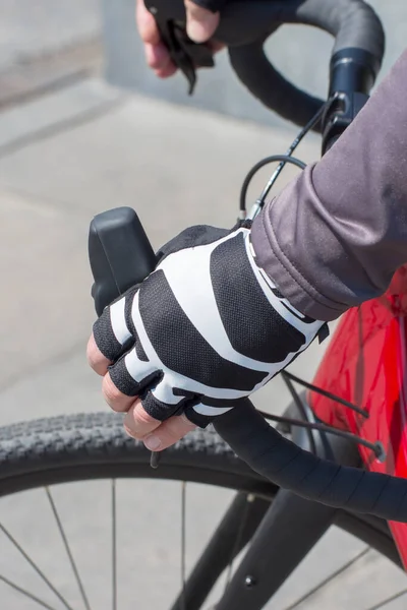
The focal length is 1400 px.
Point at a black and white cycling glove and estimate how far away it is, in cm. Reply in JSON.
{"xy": [201, 327], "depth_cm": 92.4}
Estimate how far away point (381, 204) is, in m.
0.889
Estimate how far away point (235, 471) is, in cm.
121.1
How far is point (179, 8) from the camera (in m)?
1.186
